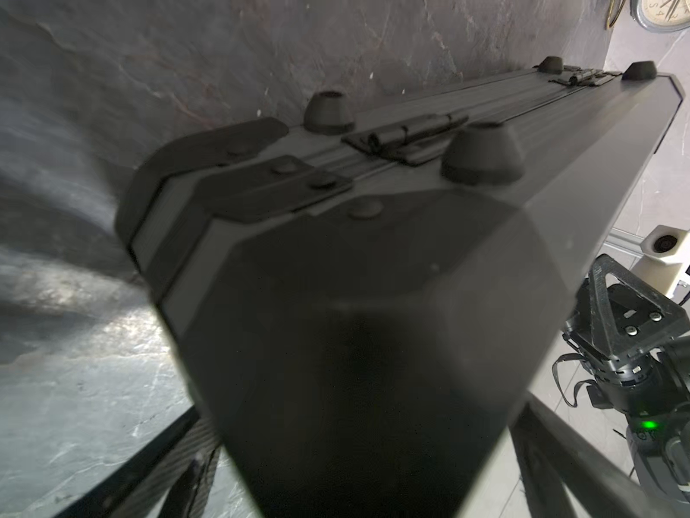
The dark marble floor at (66, 358) lies at a distance from point (516, 404) of about 12.1 cm.
A string stretched from point (221, 130) to point (198, 99) would measure 0.9 cm.
The vector from point (409, 162) to point (135, 406) has a length of 12.6 cm.
From where the picture was taken, the dark marble floor at (66, 358) is about 9.1 cm away.
The depth at point (106, 446) is 11.2 cm.
Point (135, 406) is at a depth of 11.3 cm.
The depth offset of point (221, 130) relative to point (97, 491) is 2.6 cm.
Measured from the camera, the closer of point (409, 162) and point (516, 404) is point (516, 404).
